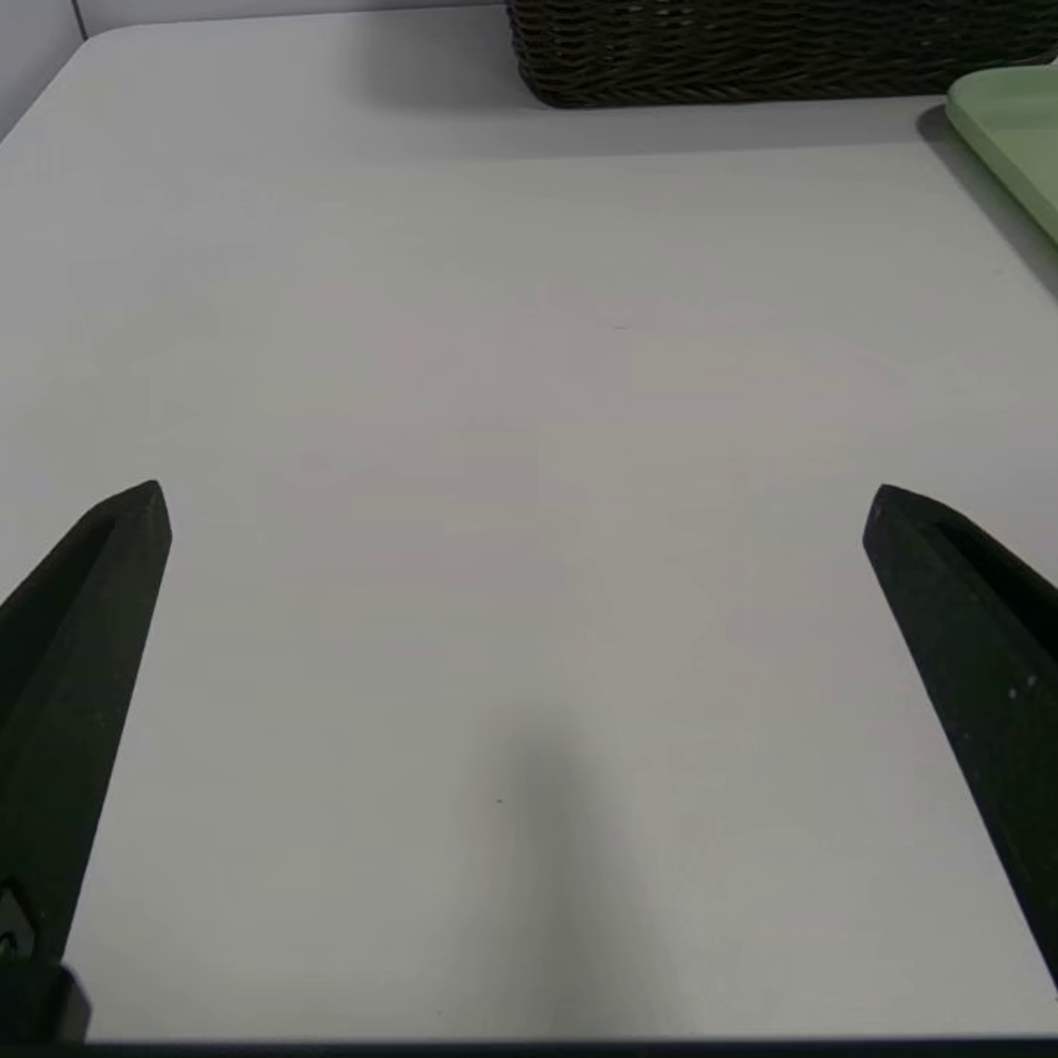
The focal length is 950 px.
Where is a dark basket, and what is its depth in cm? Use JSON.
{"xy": [610, 53], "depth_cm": 41.1}
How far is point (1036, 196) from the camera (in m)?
0.330
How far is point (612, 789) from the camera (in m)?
0.196
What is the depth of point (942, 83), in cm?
41.6
